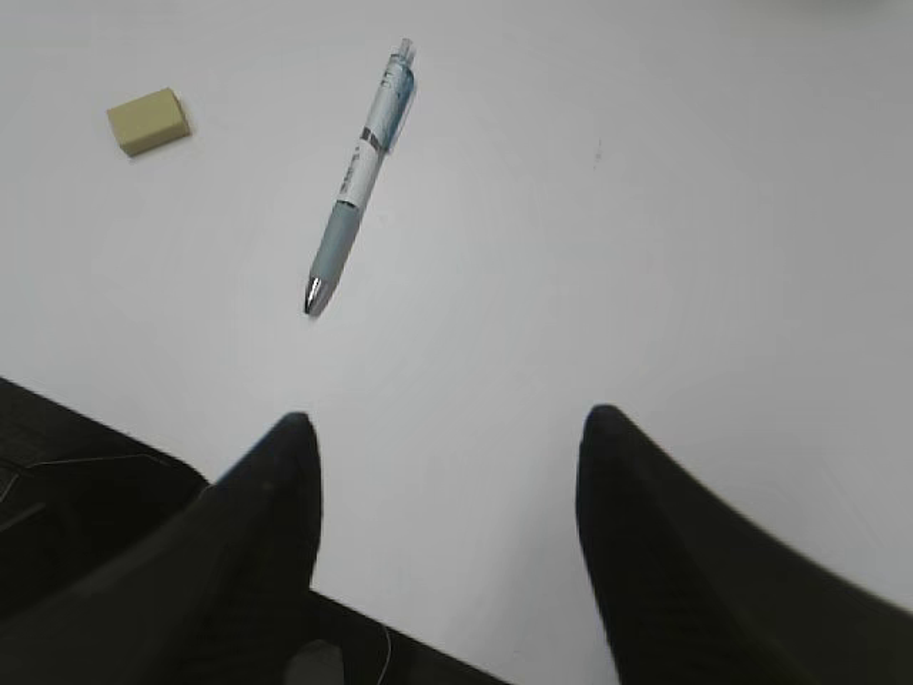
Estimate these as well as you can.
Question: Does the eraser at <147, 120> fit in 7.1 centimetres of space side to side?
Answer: Yes.

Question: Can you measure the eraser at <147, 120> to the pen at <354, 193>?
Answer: About 10.4 centimetres.

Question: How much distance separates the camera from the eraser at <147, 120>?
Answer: About 33.1 centimetres.

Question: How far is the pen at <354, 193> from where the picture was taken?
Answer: About 32.4 centimetres.

